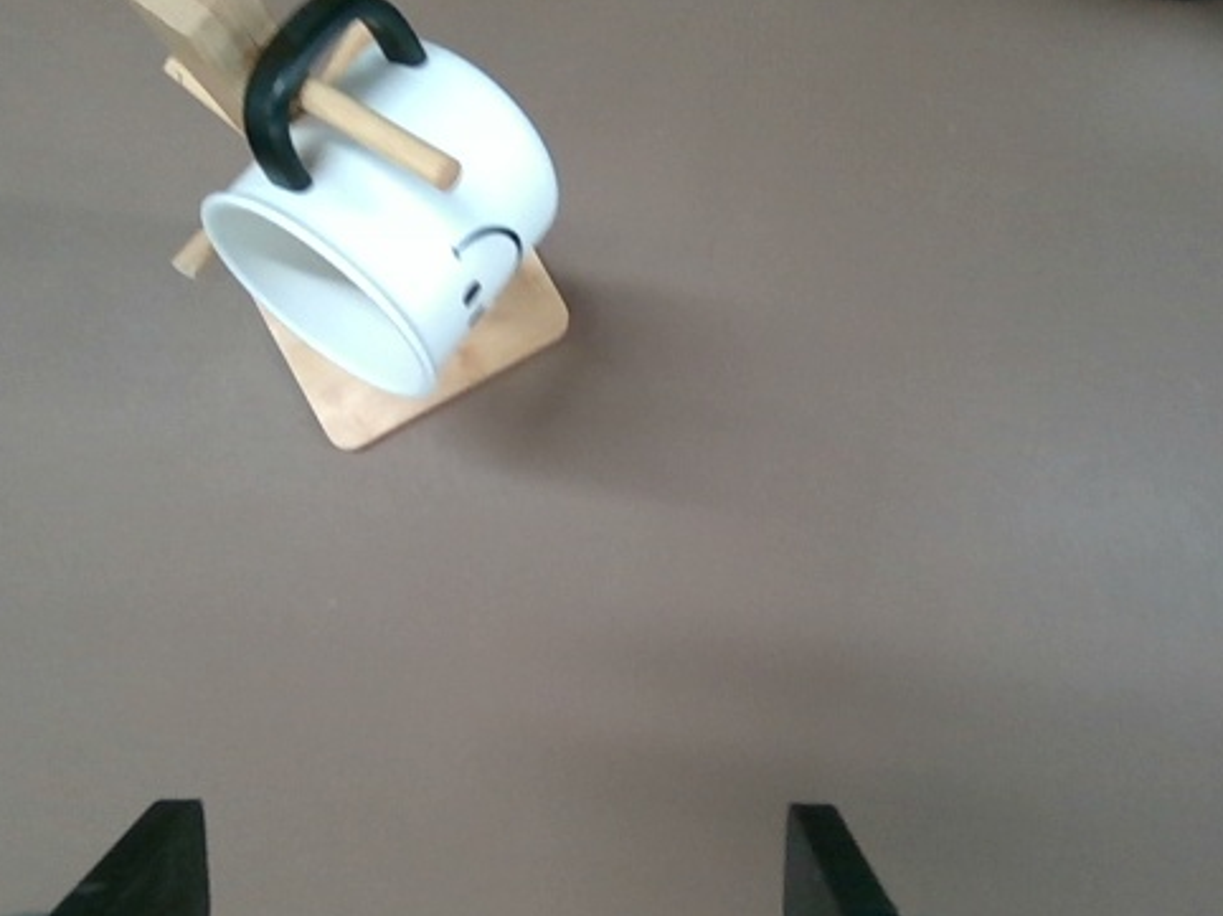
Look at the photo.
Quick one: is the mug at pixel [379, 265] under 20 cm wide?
yes
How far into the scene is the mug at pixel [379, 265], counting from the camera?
Around 296 mm.
